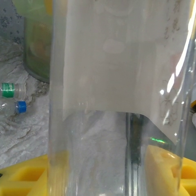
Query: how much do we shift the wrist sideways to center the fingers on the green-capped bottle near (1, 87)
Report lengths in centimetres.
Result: 26.4 left
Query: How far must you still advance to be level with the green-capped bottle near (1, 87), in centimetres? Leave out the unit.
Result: 30.5
